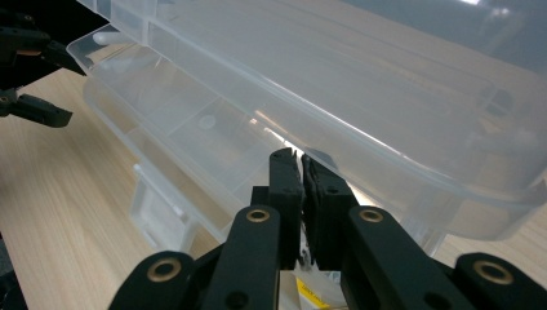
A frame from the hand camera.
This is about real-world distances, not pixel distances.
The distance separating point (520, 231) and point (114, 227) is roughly 39.4 centimeters.
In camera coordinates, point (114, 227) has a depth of 28.9 centimeters.
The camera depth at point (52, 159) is 34.9 centimeters.
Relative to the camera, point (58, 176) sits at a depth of 33.4 centimeters.
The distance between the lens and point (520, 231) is 25.6 centimeters.
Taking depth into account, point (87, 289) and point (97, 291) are 1.1 centimeters apart.
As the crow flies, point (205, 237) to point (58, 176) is 20.6 centimeters.
